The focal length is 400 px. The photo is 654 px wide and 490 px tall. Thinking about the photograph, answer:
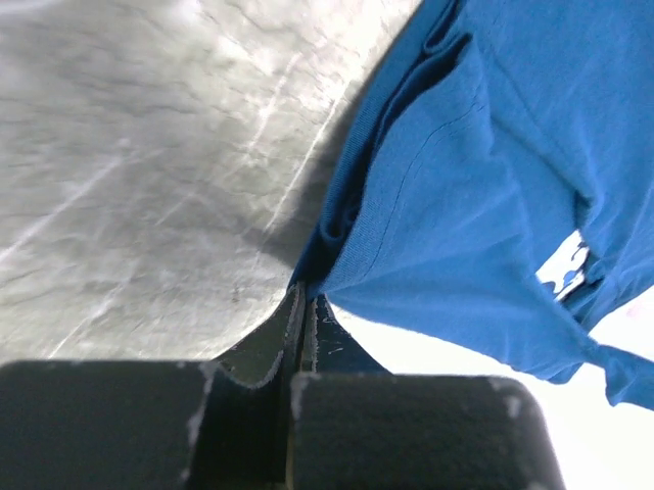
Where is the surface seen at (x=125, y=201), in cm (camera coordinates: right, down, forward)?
(-6.2, -1.4, 12.3)

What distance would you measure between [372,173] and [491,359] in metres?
0.317

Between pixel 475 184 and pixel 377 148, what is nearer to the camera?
pixel 377 148

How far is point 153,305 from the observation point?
6.00 inches

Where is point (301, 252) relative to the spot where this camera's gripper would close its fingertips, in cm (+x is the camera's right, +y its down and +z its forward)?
(-0.4, -1.6, 1.8)

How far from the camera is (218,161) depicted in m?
0.131

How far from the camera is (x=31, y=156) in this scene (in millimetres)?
103

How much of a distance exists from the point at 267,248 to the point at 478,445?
0.140m

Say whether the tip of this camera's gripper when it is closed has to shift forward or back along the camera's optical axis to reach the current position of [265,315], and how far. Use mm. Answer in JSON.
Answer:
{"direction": "forward", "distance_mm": 40}

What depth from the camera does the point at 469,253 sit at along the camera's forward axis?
0.247m

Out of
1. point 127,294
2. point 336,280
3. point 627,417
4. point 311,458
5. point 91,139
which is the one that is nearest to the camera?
point 311,458

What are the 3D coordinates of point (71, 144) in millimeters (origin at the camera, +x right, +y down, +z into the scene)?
(-68, -28, 106)

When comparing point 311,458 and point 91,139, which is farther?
point 91,139

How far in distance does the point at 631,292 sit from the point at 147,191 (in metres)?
0.622

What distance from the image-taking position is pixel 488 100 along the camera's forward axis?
17.2 centimetres

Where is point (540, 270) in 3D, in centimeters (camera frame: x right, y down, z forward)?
(18.2, 1.9, 33.6)

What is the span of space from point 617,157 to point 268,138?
26.0cm

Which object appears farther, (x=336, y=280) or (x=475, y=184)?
(x=475, y=184)

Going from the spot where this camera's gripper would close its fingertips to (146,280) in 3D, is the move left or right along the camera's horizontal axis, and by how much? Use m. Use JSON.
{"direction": "left", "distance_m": 0.059}

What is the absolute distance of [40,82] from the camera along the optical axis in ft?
0.313

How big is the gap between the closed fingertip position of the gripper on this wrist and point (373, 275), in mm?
54

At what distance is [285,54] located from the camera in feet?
0.401

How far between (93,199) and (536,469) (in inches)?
4.98

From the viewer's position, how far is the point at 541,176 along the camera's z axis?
0.240 m

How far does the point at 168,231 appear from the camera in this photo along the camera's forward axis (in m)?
0.137

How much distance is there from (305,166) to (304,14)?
51mm

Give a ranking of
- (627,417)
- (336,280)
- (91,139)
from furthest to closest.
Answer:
(627,417)
(336,280)
(91,139)
